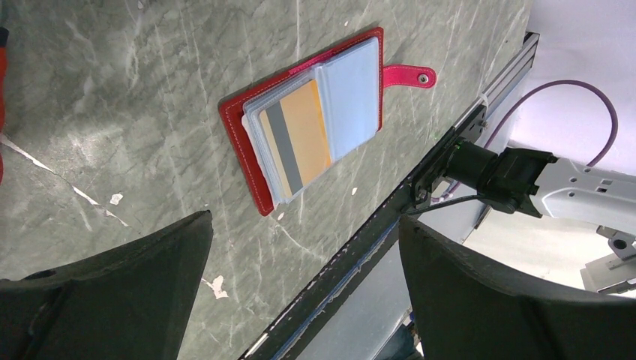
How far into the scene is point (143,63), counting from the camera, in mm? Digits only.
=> 166
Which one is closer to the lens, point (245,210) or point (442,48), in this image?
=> point (245,210)
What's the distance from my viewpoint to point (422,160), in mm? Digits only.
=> 474
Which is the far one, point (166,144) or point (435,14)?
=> point (435,14)
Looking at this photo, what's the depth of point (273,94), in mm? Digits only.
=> 222
